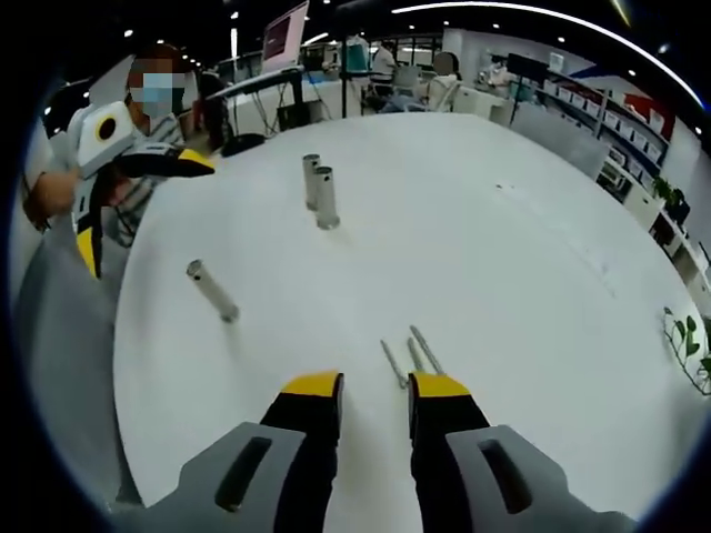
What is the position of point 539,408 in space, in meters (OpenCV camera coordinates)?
(0.131, 0.105, 0.120)

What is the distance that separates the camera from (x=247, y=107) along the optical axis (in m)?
1.439

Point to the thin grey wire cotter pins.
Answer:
(413, 352)

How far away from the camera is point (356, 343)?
0.163 meters

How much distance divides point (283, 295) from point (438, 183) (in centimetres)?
26.2

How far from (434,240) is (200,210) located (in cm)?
32.9

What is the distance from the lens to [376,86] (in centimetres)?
243.1

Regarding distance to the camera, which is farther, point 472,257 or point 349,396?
point 472,257

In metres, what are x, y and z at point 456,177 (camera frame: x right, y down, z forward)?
(0.141, -0.149, 0.336)

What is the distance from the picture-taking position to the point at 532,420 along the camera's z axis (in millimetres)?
115

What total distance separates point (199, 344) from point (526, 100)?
4.365m

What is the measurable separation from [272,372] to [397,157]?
37.4 centimetres

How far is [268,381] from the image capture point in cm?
14.1

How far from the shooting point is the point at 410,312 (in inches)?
7.10

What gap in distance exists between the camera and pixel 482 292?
0.193 m

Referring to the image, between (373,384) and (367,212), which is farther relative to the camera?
(367,212)

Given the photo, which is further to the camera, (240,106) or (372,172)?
(240,106)

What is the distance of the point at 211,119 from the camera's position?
7.855 feet
